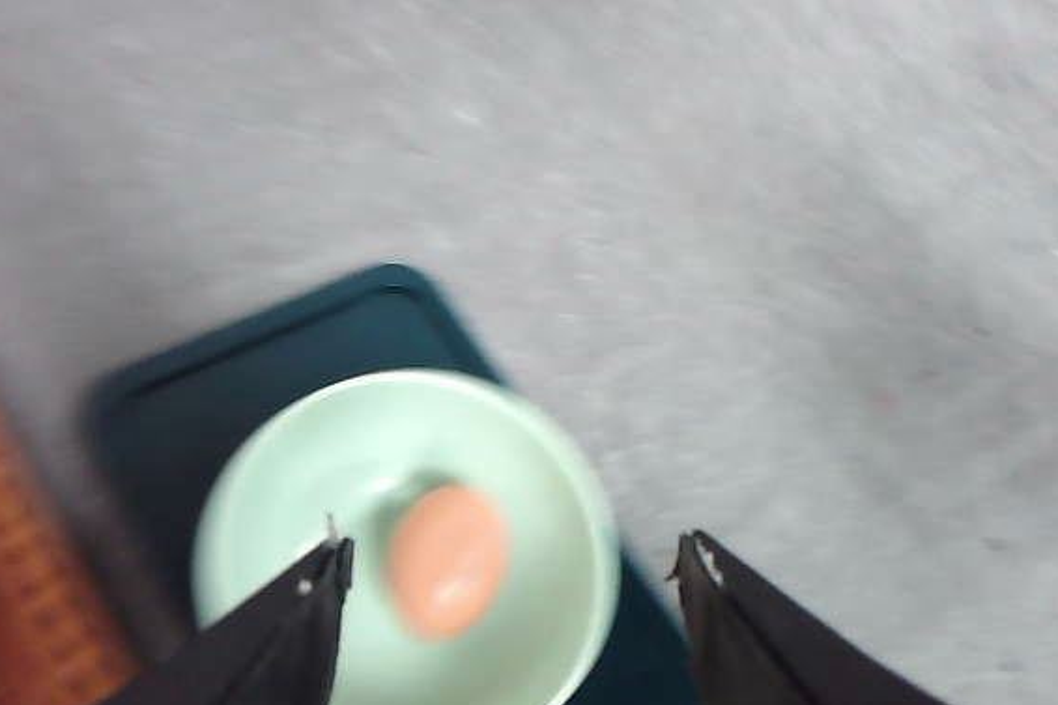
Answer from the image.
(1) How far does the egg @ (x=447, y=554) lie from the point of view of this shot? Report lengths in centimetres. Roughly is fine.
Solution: That's 33 centimetres.
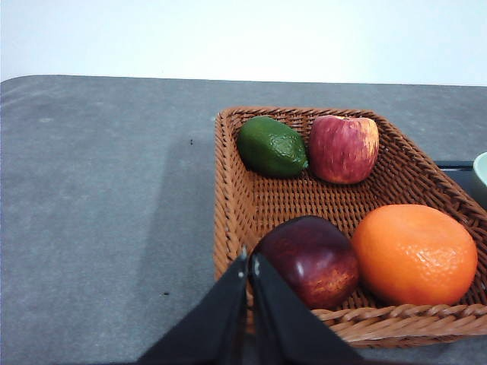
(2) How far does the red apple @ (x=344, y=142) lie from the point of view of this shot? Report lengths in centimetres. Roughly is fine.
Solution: That's 33 centimetres.
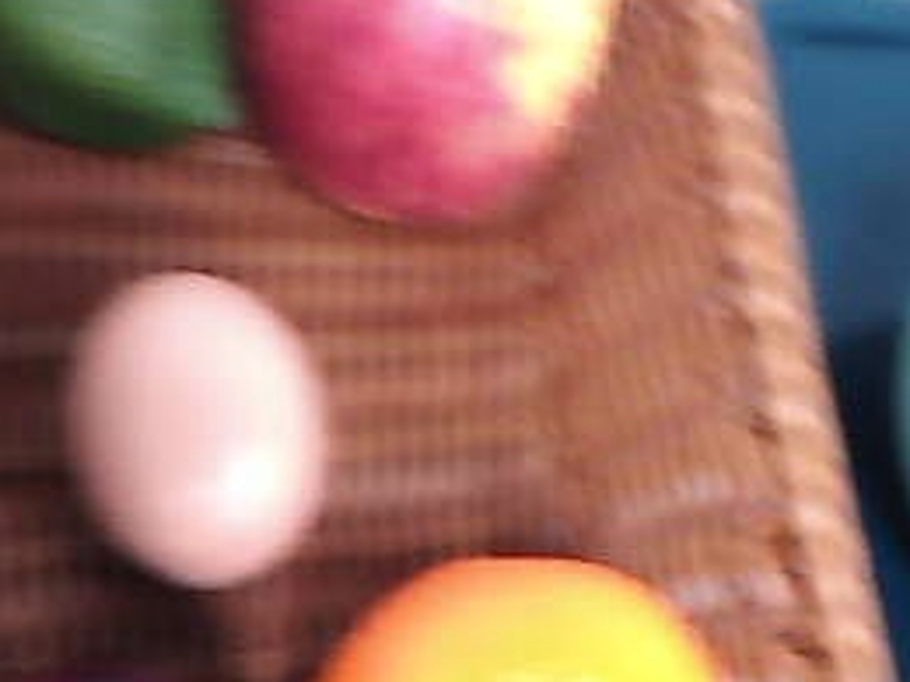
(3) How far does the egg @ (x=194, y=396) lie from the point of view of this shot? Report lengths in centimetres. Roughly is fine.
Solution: That's 28 centimetres.
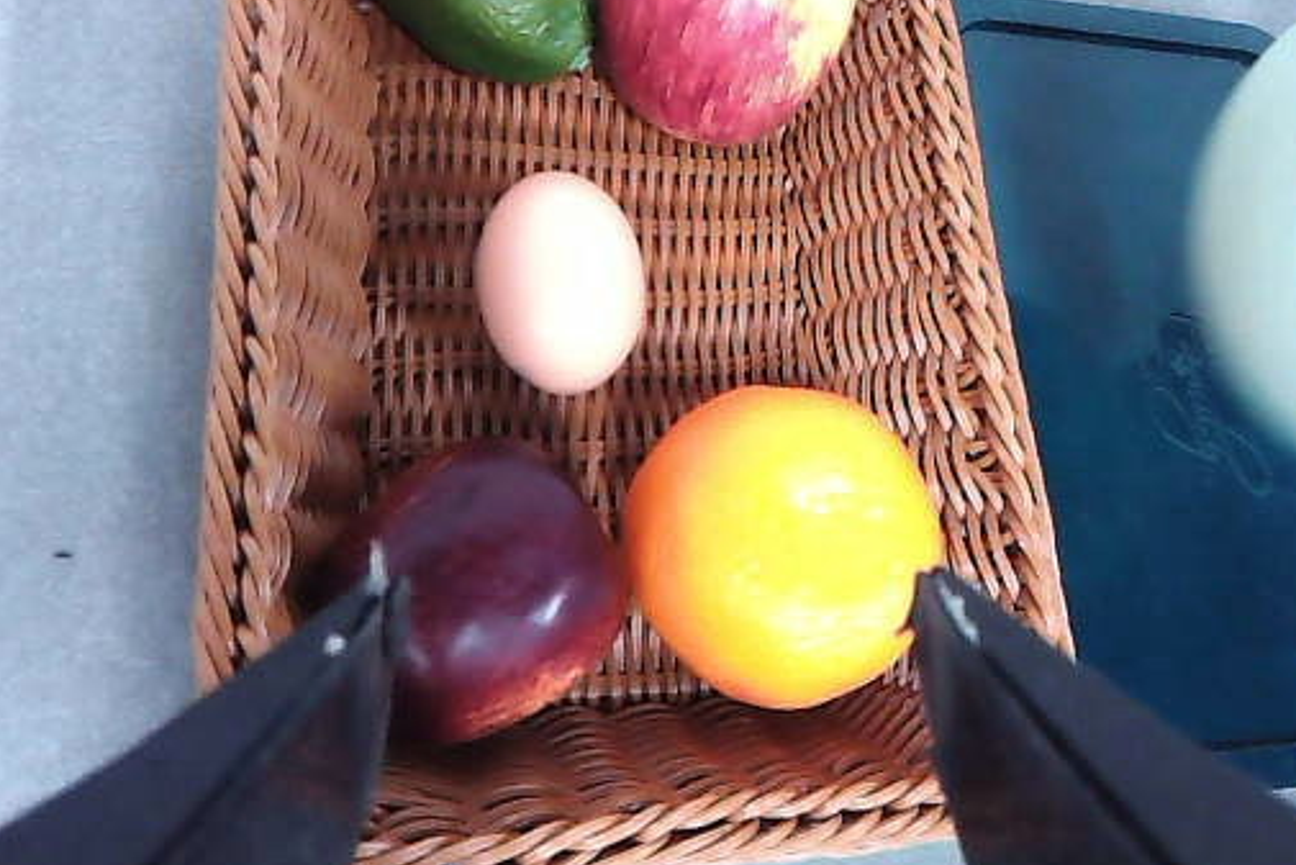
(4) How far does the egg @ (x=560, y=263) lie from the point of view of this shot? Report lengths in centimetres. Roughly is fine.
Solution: That's 29 centimetres.
